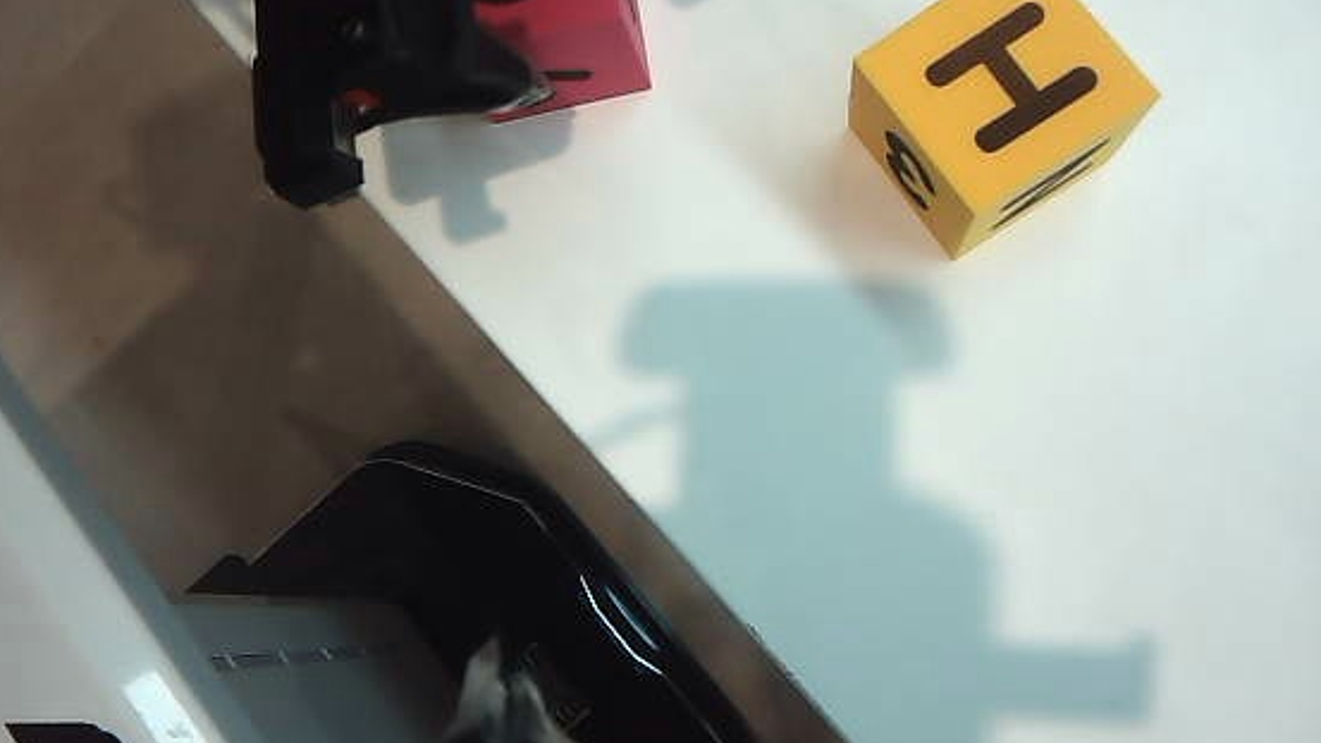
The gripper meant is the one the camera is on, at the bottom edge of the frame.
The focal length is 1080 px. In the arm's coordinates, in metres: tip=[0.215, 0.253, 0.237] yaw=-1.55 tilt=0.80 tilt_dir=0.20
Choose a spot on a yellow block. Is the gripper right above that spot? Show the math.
Yellow block: at (1002, 94)
Spot straight below the gripper: (723, 612)
Error right in the picture ≈ 0.072 m
Error up in the picture ≈ 0.123 m
Picture right, in the arm's axes = (cos(yaw), sin(yaw)) = (cos(-1.55), sin(-1.55)) = (0.021, -1.000)
Picture up, in the arm's axes = (-sin(yaw), cos(yaw)) = (1.000, 0.021)
Move = error right × picture right + error up × picture up = 0.072 × (0.021, -1.000) + 0.123 × (1.000, 0.021) = (0.125, -0.069) m
Goal = tip + move = (0.215, 0.253) + (0.125, -0.069) = (0.340, 0.184) m
Length of the move = √(0.125² + (-0.069)²) = 0.143 m
Lined up (within 0.02 m)? 0.143 ≥ 0.02, so no
